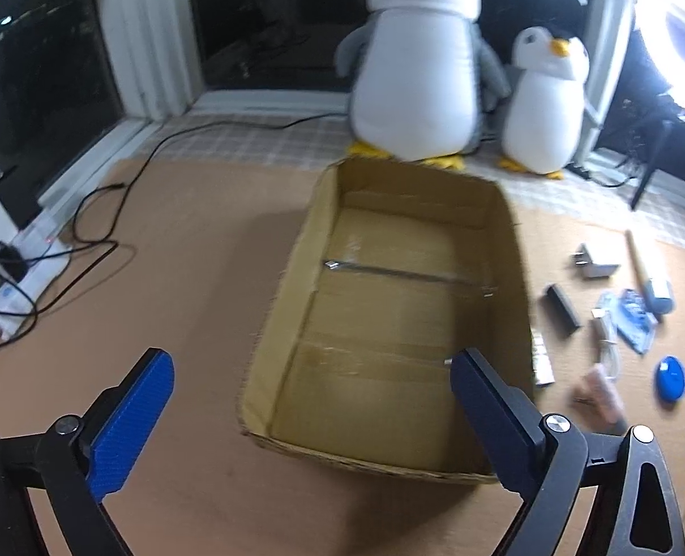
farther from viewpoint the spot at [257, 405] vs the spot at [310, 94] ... The spot at [310, 94].
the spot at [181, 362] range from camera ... 252 millimetres.
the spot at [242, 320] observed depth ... 279 millimetres.
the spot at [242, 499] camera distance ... 191 millimetres.
